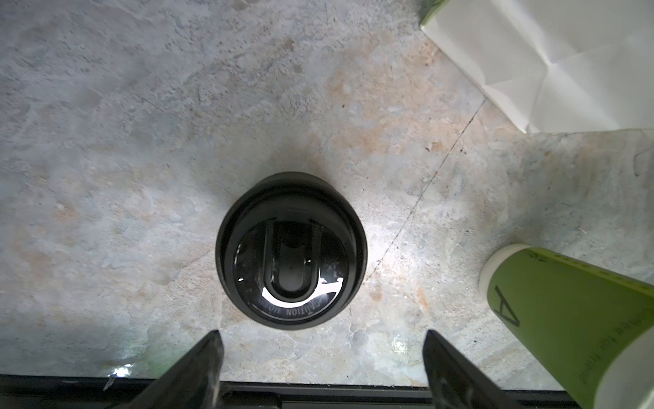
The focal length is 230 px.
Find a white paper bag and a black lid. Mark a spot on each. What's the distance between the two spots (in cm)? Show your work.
White paper bag: at (559, 60), depth ≈ 10.6 cm
Black lid: at (291, 250), depth ≈ 12.4 cm
Difference across the image ≈ 15.3 cm
Depth difference = 12.4 − 10.6 = 1.8 cm
Distance = √(difference across the image² + depth difference²) = √(15.3² + 1.8²) = 15.4 cm
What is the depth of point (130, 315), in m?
0.188
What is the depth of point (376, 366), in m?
0.225
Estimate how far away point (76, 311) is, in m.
0.183
